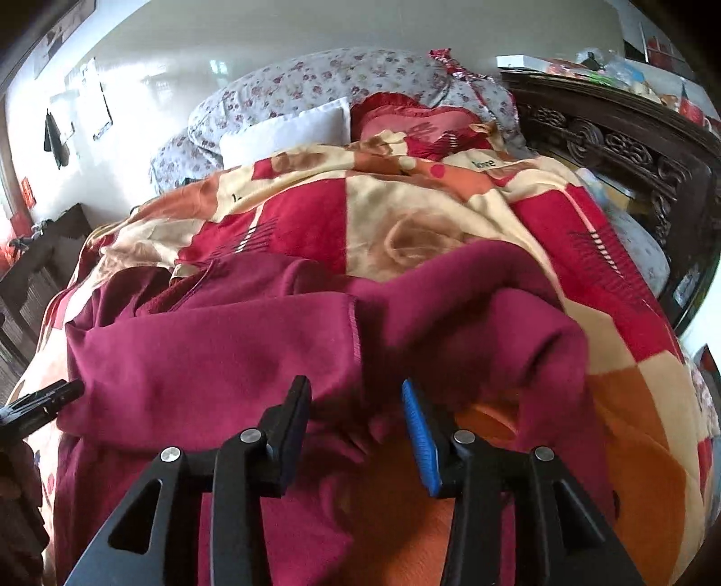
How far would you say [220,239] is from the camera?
0.35 m

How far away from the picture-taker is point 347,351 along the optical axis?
0.448ft

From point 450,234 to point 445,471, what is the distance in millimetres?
281

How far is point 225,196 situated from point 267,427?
18.58 inches

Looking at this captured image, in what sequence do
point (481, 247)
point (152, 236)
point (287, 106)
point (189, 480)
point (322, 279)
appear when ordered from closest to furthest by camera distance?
1. point (189, 480)
2. point (481, 247)
3. point (322, 279)
4. point (152, 236)
5. point (287, 106)

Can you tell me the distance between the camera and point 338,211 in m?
0.31

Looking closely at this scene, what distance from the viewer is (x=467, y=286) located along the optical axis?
0.530 ft

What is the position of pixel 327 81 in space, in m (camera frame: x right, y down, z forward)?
(-0.082, -0.682, 0.611)

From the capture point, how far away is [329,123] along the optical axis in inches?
24.12

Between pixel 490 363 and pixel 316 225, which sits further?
pixel 316 225

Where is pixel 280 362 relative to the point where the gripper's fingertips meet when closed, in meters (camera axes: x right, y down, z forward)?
(-0.041, -0.009, 0.012)

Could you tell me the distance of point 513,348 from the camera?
13.9 cm

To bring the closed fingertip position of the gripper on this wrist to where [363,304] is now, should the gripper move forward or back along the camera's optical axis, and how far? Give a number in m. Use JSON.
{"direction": "forward", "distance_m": 0.024}

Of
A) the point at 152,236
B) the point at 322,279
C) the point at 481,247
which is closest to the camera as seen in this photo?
the point at 481,247

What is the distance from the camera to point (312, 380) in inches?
5.25

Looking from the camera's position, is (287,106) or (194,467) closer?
(194,467)

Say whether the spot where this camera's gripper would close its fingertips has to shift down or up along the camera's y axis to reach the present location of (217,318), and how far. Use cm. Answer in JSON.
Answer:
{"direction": "up", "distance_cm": 3.2}

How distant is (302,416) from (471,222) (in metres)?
0.30

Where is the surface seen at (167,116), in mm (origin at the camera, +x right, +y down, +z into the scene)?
(-860, -892, 806)

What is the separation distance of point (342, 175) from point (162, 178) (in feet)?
2.70

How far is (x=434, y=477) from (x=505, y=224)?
326 mm

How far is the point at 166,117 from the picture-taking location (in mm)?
809

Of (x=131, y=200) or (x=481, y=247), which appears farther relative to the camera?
(x=131, y=200)

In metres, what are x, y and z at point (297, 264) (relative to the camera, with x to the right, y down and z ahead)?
(-0.048, -0.039, 0.226)

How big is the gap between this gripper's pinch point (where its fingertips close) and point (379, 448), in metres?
0.04

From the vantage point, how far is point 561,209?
289 mm

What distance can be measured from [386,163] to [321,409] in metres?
0.40
